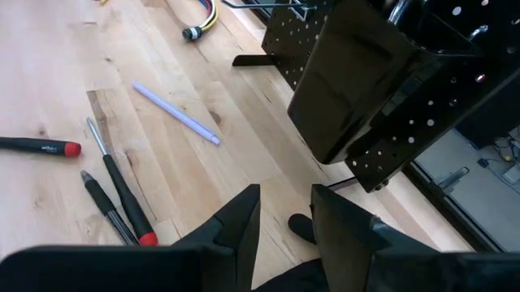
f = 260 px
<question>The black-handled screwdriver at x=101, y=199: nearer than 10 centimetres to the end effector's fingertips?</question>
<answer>nope</answer>
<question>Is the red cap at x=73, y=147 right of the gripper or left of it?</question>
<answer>left</answer>
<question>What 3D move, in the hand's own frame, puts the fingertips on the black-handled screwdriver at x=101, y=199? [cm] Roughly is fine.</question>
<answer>left by 16 centimetres, then down by 7 centimetres, then forward by 11 centimetres</answer>
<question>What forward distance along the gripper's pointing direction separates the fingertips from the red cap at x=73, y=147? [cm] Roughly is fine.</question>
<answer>14 centimetres</answer>
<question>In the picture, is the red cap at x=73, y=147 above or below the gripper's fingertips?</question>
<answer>above</answer>
